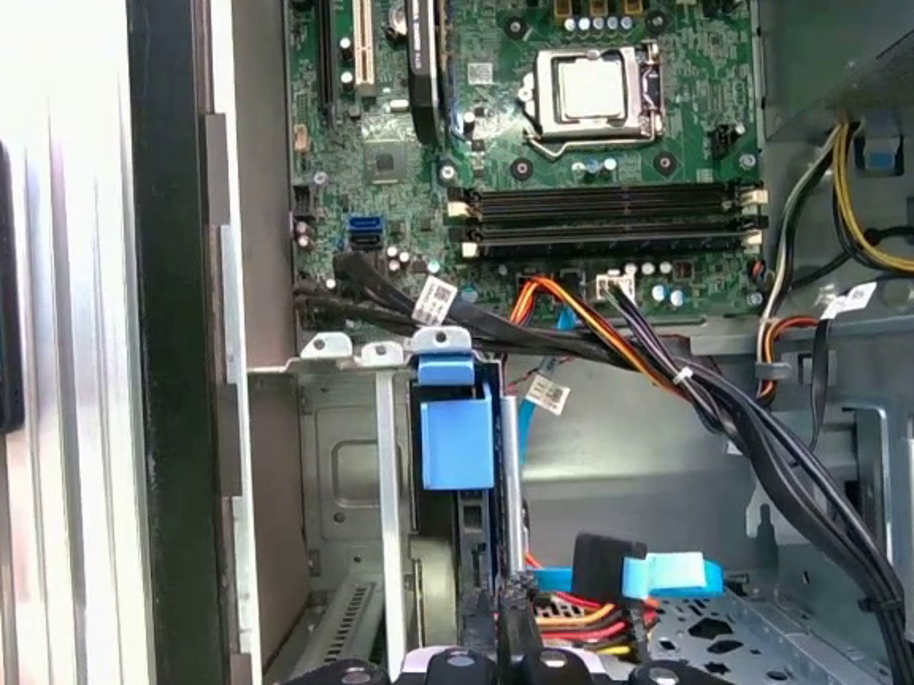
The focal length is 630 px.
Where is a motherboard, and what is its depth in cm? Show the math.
Pixel: (497, 133)
Edge pixels: (291, 152), (757, 152)
Apparent size = 757 - 291 = 466 px
Actual size ≈ 24.5 cm
Distance = focal length * actual size / apparent size = 630 * 24.5 / 466 = 33.1 cm
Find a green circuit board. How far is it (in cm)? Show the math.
Pixel: (338, 153)
Edge pixels: (292, 152), (757, 152)
Apparent size = 757 - 292 = 465 px
Actual size ≈ 24.4 cm
Distance = focal length * actual size / apparent size = 630 * 24.4 / 465 = 33.1 cm
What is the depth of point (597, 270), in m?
0.323
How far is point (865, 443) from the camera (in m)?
0.324
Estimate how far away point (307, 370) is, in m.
0.199
